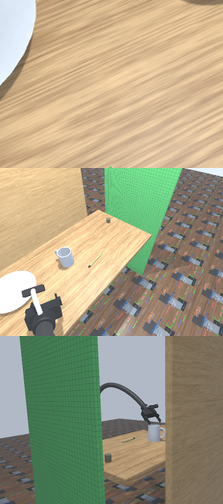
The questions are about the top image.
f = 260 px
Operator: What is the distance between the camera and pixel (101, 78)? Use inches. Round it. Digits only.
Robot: 8
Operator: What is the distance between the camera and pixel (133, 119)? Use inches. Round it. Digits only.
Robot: 7
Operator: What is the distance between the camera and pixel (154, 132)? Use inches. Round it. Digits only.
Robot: 7
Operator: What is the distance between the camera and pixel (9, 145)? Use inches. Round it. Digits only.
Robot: 7
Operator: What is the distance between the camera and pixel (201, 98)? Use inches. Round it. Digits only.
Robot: 8
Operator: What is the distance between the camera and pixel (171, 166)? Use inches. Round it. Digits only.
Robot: 7
